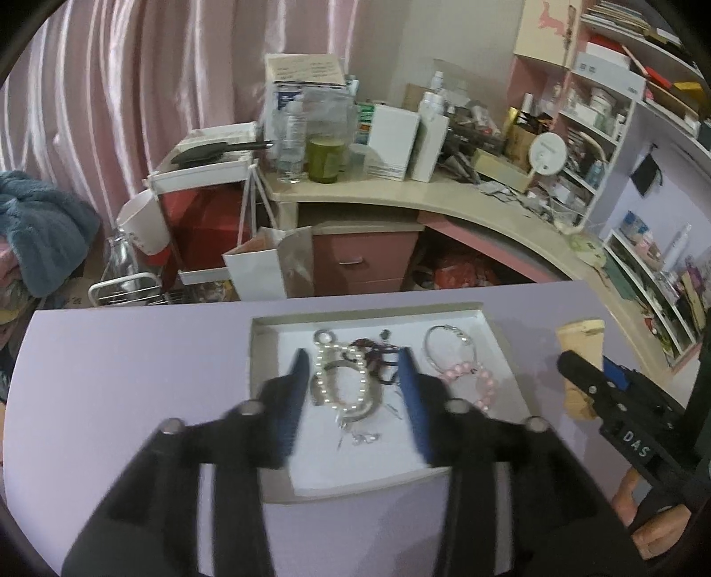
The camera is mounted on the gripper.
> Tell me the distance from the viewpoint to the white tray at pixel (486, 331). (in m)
approx. 0.338 m
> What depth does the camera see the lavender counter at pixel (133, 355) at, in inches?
approx. 9.3 in
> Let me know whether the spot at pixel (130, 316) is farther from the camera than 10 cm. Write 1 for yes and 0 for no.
1
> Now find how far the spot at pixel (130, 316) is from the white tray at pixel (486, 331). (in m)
approx. 0.480 m
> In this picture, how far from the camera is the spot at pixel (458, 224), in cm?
approx. 67.5 cm
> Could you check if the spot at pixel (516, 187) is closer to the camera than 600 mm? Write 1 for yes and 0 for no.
0
